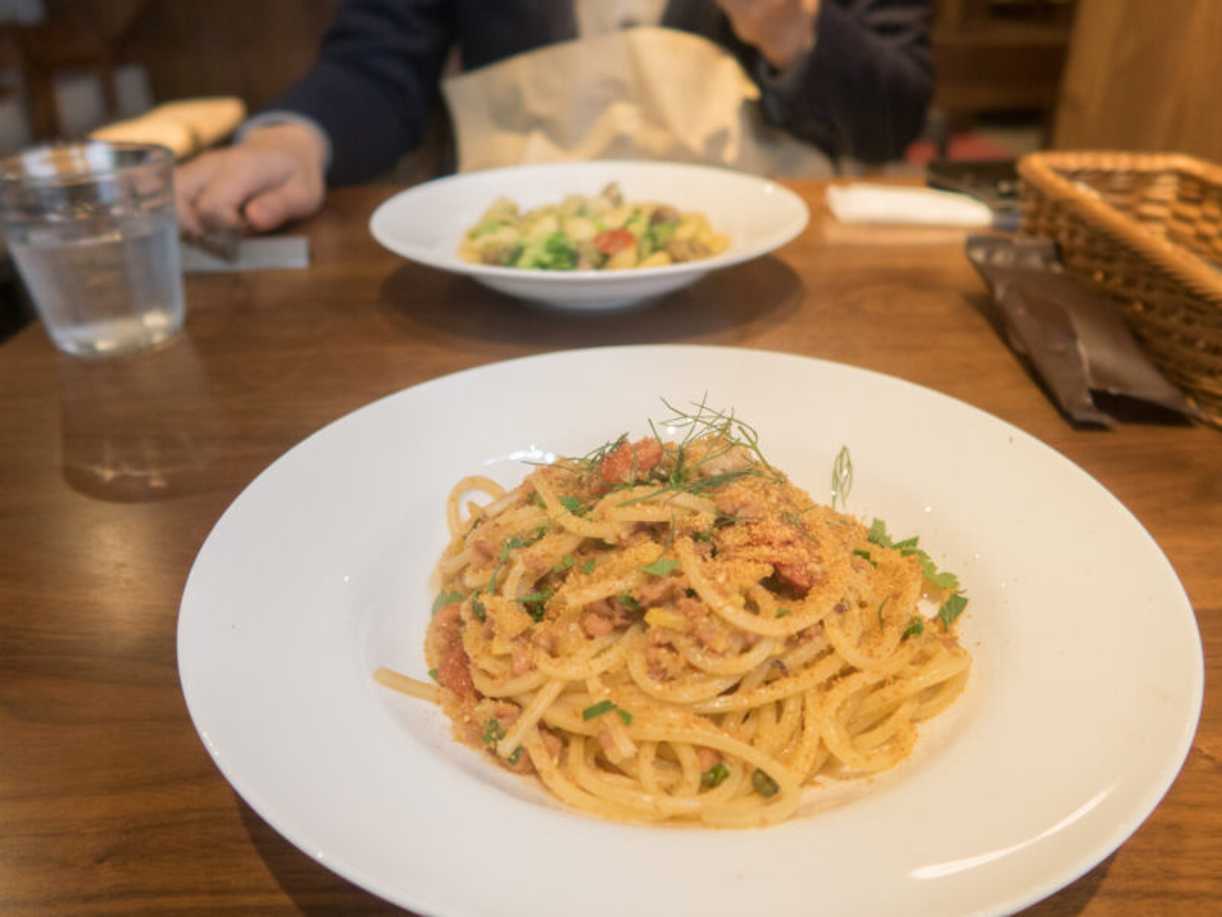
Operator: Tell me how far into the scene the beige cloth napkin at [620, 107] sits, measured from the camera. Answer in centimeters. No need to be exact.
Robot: 101 cm.
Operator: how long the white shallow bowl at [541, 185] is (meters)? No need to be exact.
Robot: 0.27 m.
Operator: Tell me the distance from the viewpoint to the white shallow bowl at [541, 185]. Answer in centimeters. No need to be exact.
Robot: 81 cm.
